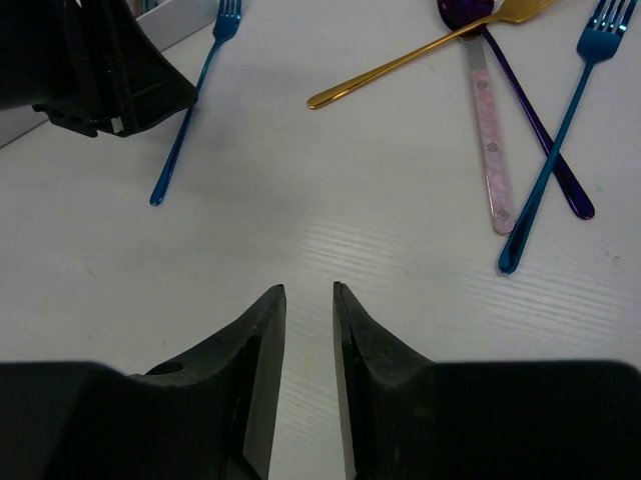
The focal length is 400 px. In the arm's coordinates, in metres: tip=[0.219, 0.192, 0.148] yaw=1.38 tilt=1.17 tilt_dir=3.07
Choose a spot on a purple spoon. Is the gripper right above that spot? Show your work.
Purple spoon: pixel (459, 14)
Spot straight below the gripper: (366, 320)
Gap right in the image: about 0.081 m
Gap up in the image: about 0.214 m
Image right, in the arm's axes = (cos(yaw), sin(yaw)) = (cos(1.38), sin(1.38)) = (0.190, 0.982)
Image up, in the arm's axes = (-sin(yaw), cos(yaw)) = (-0.982, 0.190)
Move = gap right * image right + gap up * image up = 0.081 * (0.190, 0.982) + 0.214 * (-0.982, 0.190) = (-0.195, 0.120) m
New position = tip + move = (0.219, 0.192) + (-0.195, 0.120) = (0.024, 0.312) m
Length of the move = sqrt((-0.195)^2 + 0.120^2) = 0.229 m
Lined up (within 0.02 m)? 0.229 >= 0.02, so no
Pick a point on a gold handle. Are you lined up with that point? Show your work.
Gold handle: pixel (331, 95)
Spot straight below the gripper: (366, 320)
Gap right in the image: about -0.019 m
Gap up in the image: about 0.172 m
Image right, in the arm's axes = (cos(yaw), sin(yaw)) = (cos(1.38), sin(1.38)) = (0.190, 0.982)
Image up, in the arm's axes = (-sin(yaw), cos(yaw)) = (-0.982, 0.190)
Move = gap right * image right + gap up * image up = -0.019 * (0.190, 0.982) + 0.172 * (-0.982, 0.190) = (-0.173, 0.014) m
New position = tip + move = (0.219, 0.192) + (-0.173, 0.014) = (0.046, 0.206) m
Length of the move = sqrt((-0.173)^2 + 0.014^2) = 0.174 m
Lined up (within 0.02 m)? 0.174 >= 0.02, so no
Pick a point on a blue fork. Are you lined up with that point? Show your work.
Blue fork: pixel (599, 42)
Spot straight below the gripper: (366, 320)
Gap right in the image: about 0.166 m
Gap up in the image: about 0.176 m
Image right, in the arm's axes = (cos(yaw), sin(yaw)) = (cos(1.38), sin(1.38)) = (0.190, 0.982)
Image up, in the arm's axes = (-sin(yaw), cos(yaw)) = (-0.982, 0.190)
Move = gap right * image right + gap up * image up = 0.166 * (0.190, 0.982) + 0.176 * (-0.982, 0.190) = (-0.141, 0.196) m
New position = tip + move = (0.219, 0.192) + (-0.141, 0.196) = (0.078, 0.388) m
Length of the move = sqrt((-0.141)^2 + 0.196^2) = 0.241 m
Lined up (within 0.02 m)? 0.241 >= 0.02, so no
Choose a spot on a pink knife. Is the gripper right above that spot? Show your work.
Pink knife: pixel (502, 207)
Spot straight below the gripper: (366, 320)
Gap right in the image: about 0.093 m
Gap up in the image: about 0.068 m
Image right, in the arm's axes = (cos(yaw), sin(yaw)) = (cos(1.38), sin(1.38)) = (0.190, 0.982)
Image up, in the arm's axes = (-sin(yaw), cos(yaw)) = (-0.982, 0.190)
Move = gap right * image right + gap up * image up = 0.093 * (0.190, 0.982) + 0.068 * (-0.982, 0.190) = (-0.049, 0.104) m
New position = tip + move = (0.219, 0.192) + (-0.049, 0.104) = (0.170, 0.296) m
Length of the move = sqrt((-0.049)^2 + 0.104^2) = 0.115 m
Lined up (within 0.02 m)? 0.115 >= 0.02, so no
